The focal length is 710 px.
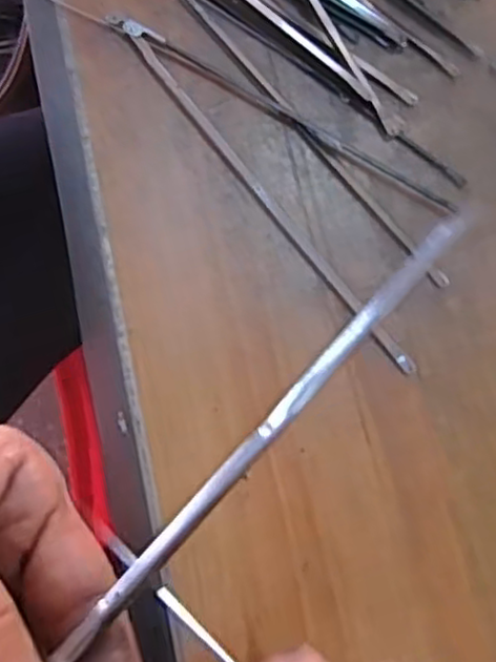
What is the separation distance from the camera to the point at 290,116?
29.2 centimetres

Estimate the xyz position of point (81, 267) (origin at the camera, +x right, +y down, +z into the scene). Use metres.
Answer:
(-0.067, -0.027, 0.287)

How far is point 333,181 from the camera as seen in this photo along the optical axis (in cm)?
29.3

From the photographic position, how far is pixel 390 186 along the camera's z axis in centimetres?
29.3

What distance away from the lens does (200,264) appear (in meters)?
0.290

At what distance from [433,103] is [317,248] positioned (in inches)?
3.21

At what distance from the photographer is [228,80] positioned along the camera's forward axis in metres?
0.292

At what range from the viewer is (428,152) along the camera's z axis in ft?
0.963

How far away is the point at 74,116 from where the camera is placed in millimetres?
287

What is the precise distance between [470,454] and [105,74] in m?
0.212

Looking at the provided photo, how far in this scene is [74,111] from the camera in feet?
0.942

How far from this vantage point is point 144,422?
28.5 cm

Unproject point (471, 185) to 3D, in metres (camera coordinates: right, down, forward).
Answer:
(0.093, -0.062, 0.294)

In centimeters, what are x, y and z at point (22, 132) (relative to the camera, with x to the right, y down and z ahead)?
(-12.4, -10.9, 37.4)
